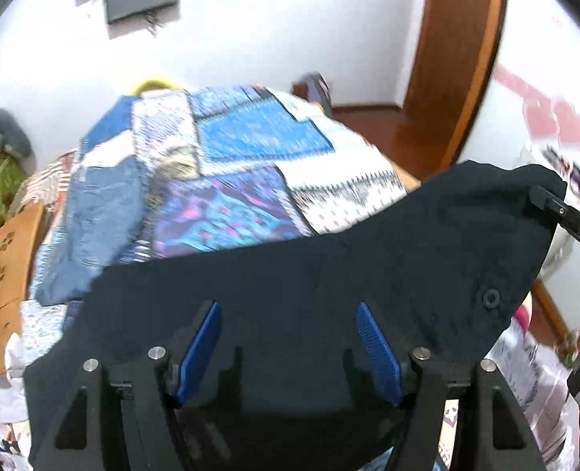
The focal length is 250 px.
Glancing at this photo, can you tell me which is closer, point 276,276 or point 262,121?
point 276,276

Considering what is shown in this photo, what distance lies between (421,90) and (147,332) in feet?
7.841

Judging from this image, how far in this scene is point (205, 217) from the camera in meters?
0.292

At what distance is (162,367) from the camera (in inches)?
2.46

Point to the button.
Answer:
[491,296]

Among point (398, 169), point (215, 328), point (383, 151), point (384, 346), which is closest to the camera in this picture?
point (384, 346)

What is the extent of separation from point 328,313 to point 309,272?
38 mm

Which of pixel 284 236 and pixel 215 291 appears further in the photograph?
pixel 284 236

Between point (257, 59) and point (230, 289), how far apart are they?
156.5 cm

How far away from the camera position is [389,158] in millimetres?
1461

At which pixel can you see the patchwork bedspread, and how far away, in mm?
[224, 176], 350 mm

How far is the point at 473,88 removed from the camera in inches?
32.13

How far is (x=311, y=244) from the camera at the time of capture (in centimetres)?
21.6

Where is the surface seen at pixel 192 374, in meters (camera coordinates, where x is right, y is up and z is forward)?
(-0.033, -0.046, 0.068)

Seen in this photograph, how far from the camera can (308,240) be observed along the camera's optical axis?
0.724 feet

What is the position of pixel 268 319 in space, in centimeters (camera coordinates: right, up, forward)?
(-1.6, -6.1, 17.0)

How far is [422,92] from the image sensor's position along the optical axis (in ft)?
5.457

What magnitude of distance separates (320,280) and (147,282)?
0.488 ft

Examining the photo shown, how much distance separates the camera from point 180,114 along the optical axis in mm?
556
